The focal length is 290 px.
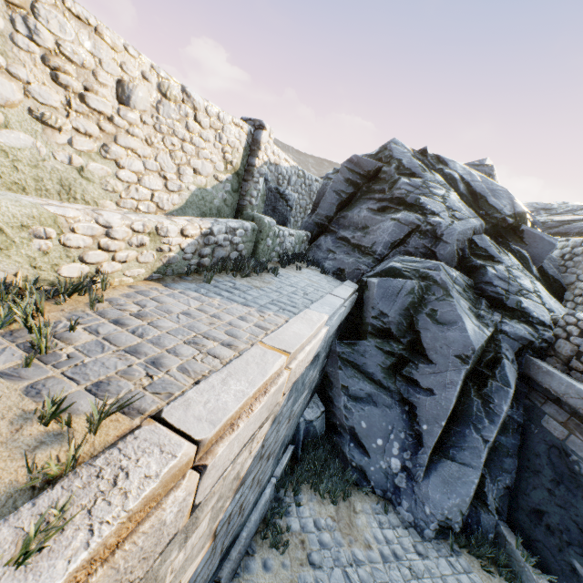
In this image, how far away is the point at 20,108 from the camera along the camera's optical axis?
9.82 ft

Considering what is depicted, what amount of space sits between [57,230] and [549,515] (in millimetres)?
8405

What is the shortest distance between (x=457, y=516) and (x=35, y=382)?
6726mm

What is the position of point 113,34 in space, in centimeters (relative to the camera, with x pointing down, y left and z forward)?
(-313, 216, 354)

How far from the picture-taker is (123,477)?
4.59ft

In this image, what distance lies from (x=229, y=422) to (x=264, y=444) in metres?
1.74

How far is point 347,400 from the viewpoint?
247 inches

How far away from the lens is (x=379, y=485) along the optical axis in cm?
586

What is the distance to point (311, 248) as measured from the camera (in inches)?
416

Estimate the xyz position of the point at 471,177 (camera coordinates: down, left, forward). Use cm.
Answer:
(-360, -566, 917)

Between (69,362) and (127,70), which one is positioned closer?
(69,362)

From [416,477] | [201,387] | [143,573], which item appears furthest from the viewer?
[416,477]

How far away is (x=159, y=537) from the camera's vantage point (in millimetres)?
1473

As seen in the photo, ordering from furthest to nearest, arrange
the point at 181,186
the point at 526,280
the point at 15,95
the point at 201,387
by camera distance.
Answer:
the point at 526,280 → the point at 181,186 → the point at 15,95 → the point at 201,387

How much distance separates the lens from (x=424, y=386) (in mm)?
6098

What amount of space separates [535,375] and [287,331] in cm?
571

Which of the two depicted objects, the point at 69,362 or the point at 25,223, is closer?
the point at 69,362

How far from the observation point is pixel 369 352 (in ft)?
21.2

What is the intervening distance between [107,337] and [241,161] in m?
5.35

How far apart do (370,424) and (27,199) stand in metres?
6.46

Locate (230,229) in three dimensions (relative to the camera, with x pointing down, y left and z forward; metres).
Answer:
(-1.23, 1.21, 5.74)

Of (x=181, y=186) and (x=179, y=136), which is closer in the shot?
(x=179, y=136)

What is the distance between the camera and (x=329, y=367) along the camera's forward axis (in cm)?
696
